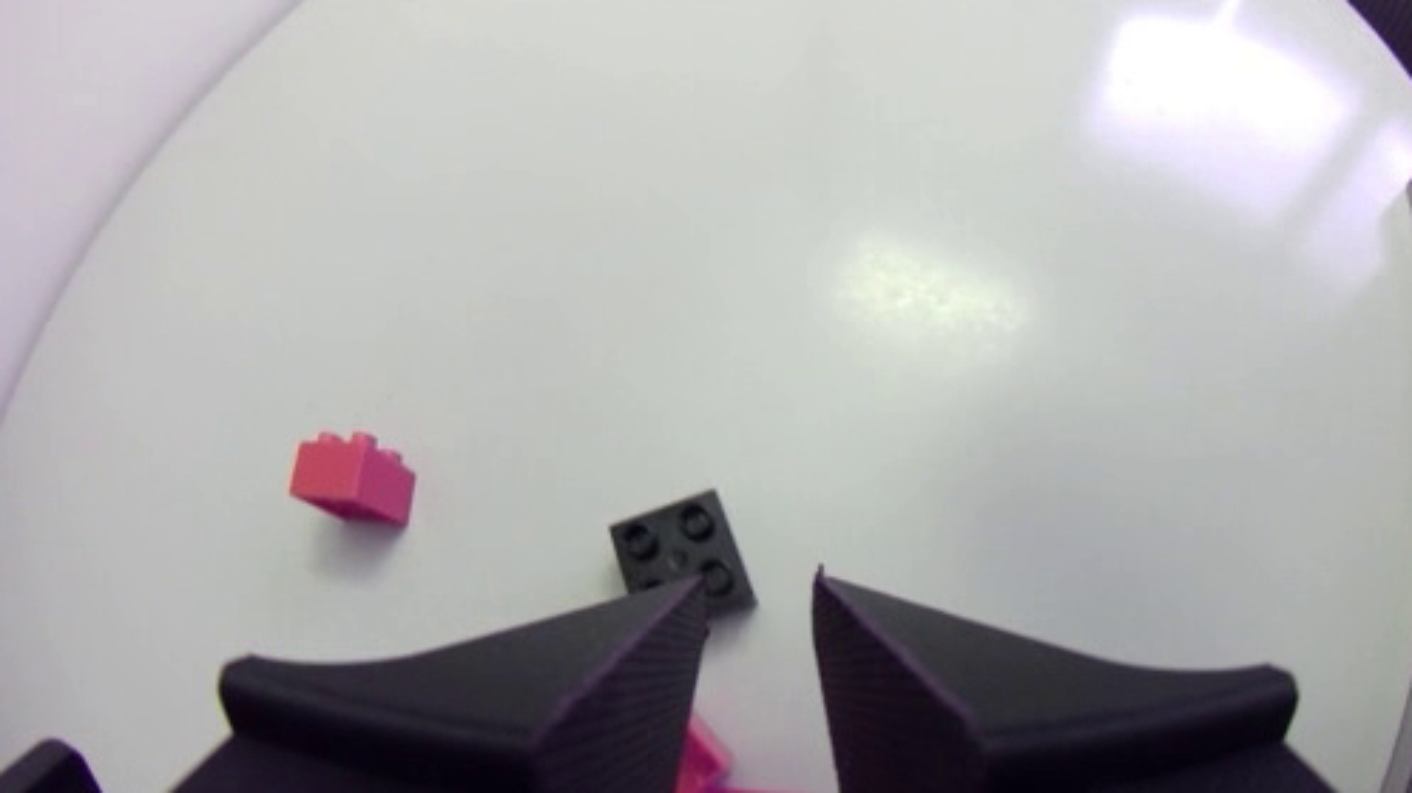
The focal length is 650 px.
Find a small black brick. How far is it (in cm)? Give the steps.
Position in the image: (686, 549)
Endpoints: (627, 585), (736, 546)
Size in the image = √((736 - 627)² + (585 - 546)²) = 116 px
True size ≈ 3.1 cm
Depth = focal length × true size / size in the image = 650 × 3.1 / 116 = 17.4 cm
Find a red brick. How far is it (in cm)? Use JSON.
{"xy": [353, 481], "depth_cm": 16.8}
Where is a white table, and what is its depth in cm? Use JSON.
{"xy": [1015, 297], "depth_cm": 20.8}
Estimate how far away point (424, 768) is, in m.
0.04
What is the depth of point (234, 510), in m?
0.20
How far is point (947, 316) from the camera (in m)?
0.21
